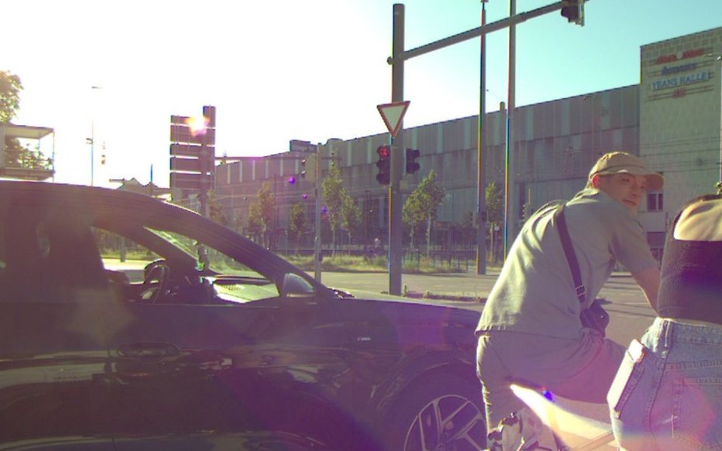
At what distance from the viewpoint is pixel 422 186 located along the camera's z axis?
146 feet

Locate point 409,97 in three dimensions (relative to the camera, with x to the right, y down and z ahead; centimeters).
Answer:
(103, -262, 1617)

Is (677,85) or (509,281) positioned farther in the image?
(677,85)

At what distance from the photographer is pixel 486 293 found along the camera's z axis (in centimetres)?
263

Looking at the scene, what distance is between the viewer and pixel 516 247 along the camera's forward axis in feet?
8.63

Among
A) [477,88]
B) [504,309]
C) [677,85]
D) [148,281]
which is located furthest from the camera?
[677,85]

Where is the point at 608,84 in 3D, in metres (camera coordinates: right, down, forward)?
(24.97, -13.63, 77.10)

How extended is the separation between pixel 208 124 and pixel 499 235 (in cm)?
3185

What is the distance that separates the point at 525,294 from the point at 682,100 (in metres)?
74.8

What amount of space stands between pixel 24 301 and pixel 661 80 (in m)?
76.3

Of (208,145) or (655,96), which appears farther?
(655,96)

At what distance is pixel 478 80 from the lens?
40.8 m

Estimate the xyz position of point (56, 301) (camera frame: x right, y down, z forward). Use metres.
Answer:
(-1.18, 0.28, 2.95)

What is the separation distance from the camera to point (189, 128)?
3287 cm

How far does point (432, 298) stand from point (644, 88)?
75.1 m

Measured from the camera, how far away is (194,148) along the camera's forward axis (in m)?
33.0

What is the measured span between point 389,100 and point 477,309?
551 inches

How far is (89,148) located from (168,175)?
12.8 m

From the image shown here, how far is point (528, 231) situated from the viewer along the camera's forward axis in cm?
266

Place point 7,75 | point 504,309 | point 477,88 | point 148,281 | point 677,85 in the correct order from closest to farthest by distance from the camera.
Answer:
1. point 504,309
2. point 148,281
3. point 477,88
4. point 7,75
5. point 677,85

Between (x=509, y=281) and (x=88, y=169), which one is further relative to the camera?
(x=88, y=169)

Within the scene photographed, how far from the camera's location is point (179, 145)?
32643 millimetres

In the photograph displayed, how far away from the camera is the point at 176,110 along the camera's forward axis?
107 feet
